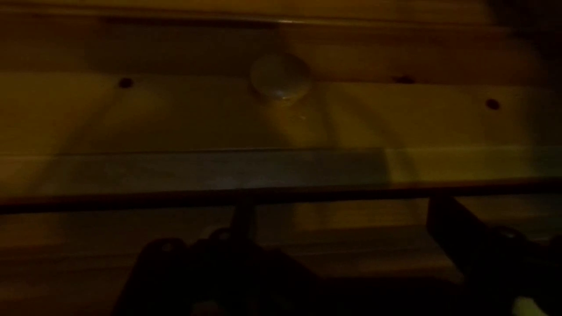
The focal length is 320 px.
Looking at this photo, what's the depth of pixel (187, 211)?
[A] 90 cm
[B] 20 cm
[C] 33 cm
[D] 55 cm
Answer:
[B] 20 cm
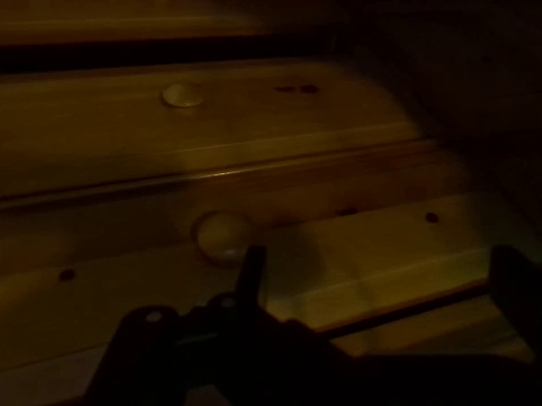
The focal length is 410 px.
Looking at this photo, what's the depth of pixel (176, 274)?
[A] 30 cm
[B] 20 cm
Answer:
[A] 30 cm
